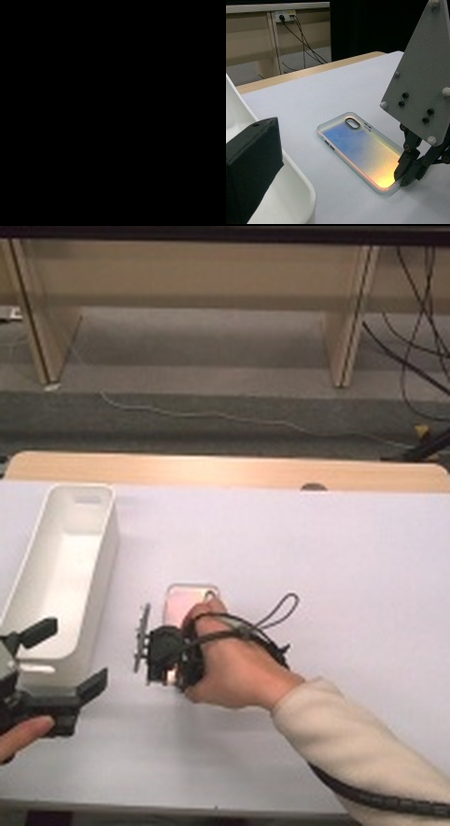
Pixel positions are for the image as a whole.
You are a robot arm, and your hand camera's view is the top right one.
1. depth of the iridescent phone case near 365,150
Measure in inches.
11.2 in.
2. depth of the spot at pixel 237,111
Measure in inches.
11.9 in.
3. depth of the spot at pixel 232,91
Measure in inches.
10.1 in.
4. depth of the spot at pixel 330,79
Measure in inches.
19.4 in.
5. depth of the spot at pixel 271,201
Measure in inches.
9.1 in.
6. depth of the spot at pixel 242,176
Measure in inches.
2.6 in.
